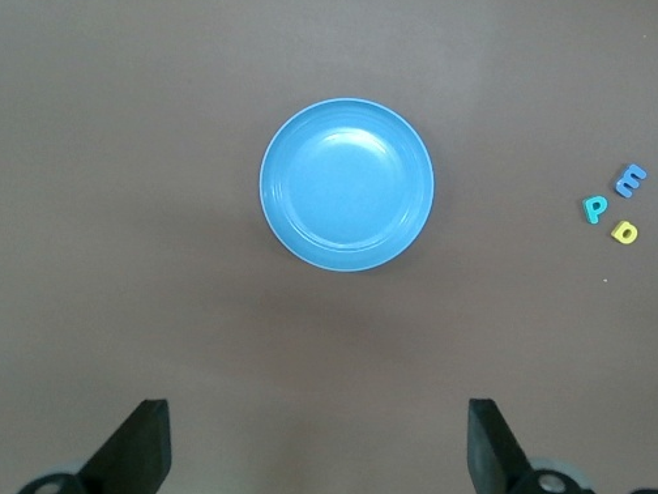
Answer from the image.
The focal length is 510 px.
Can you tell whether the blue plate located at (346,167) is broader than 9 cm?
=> yes
